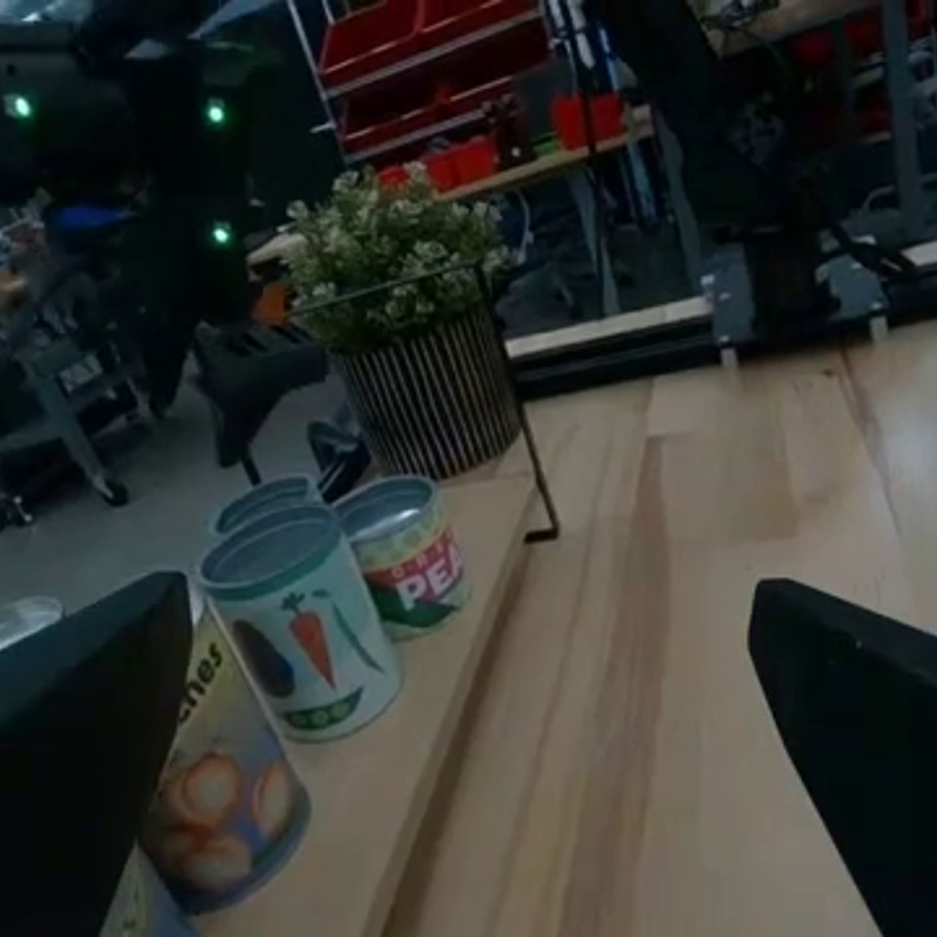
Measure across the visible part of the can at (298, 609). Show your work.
True size ≈ 9.8 cm
Endpoints: (255, 522), (358, 727)
Apparent size = √((358 - 255)² + (727 - 522)²) = 229 px
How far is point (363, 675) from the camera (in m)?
0.354
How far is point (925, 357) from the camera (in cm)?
58.0
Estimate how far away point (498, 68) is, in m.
3.444
